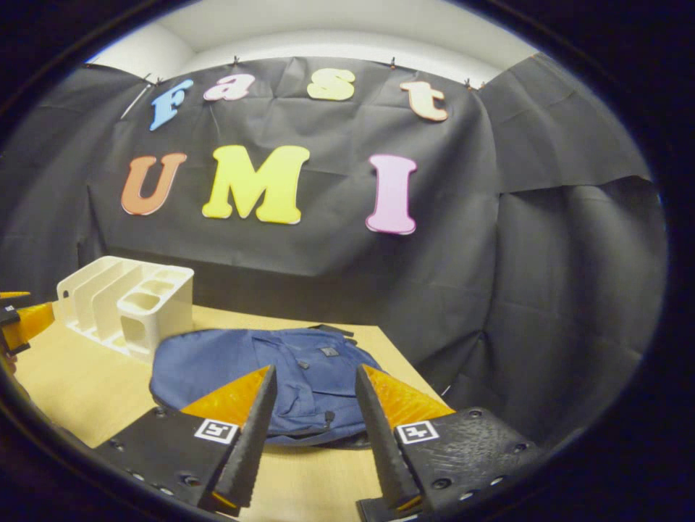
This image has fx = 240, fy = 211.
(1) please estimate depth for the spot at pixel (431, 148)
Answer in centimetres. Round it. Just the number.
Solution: 73
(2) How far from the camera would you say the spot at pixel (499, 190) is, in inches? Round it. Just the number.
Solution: 29
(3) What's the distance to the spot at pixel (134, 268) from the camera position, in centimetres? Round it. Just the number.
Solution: 42
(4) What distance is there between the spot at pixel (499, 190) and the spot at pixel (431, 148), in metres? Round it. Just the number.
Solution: 0.31
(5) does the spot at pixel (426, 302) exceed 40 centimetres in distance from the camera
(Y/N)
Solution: Y
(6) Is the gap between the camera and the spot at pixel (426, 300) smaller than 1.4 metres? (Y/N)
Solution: Y
